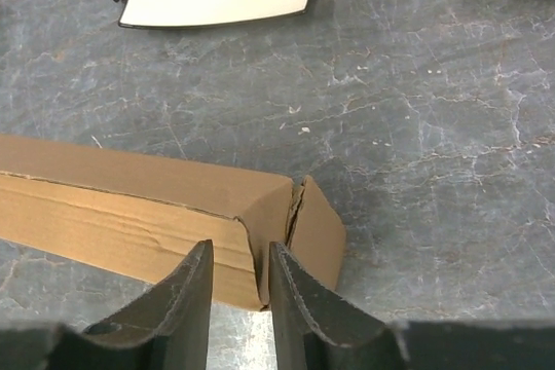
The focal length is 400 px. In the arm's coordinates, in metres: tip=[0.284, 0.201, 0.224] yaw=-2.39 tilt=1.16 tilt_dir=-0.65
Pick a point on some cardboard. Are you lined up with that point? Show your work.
Cardboard: pixel (122, 213)
Going straight down, the gripper lands at: (247, 252)
Gap right in the image: about -0.073 m
Gap up in the image: about 0.024 m
Image right, in the arm's axes = (cos(yaw), sin(yaw)) = (cos(-2.39), sin(-2.39)) = (-0.731, -0.683)
Image up, in the arm's axes = (-sin(yaw), cos(yaw)) = (0.683, -0.731)
Move = gap right * image right + gap up * image up = -0.073 * (-0.731, -0.683) + 0.024 * (0.683, -0.731) = (0.070, 0.032) m
Target = tip + move = (0.284, 0.201) + (0.070, 0.032) = (0.354, 0.233) m
Distance to move = sqrt(0.070^2 + 0.032^2) = 0.077 m
Lined up (within 0.02 m)? 0.077 >= 0.02, so no
